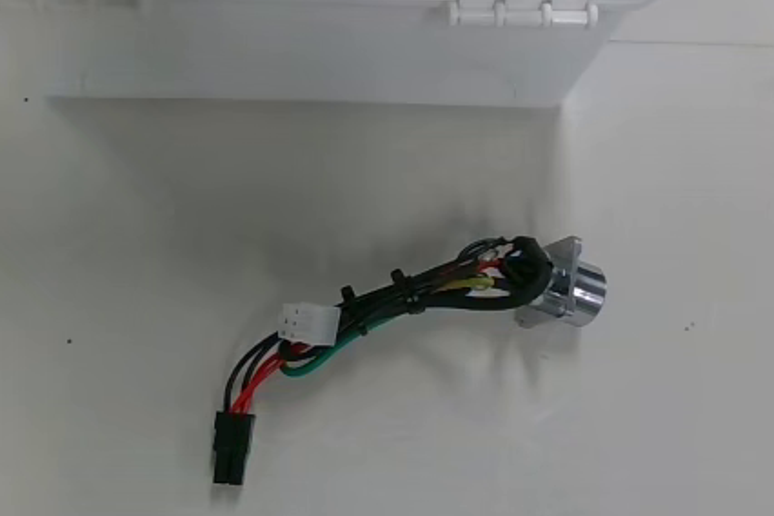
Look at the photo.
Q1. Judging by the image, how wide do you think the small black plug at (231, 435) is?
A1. 0.013m.

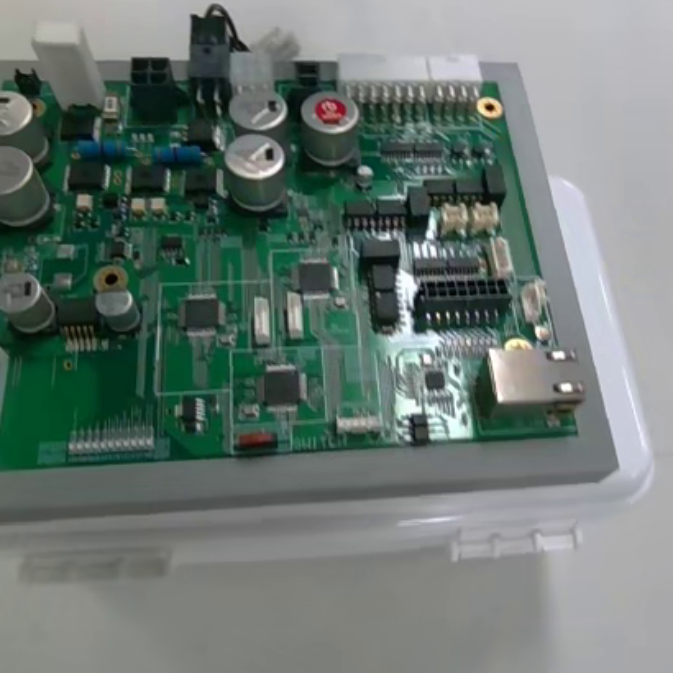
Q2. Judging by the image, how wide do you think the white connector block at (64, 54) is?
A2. 0.017m.

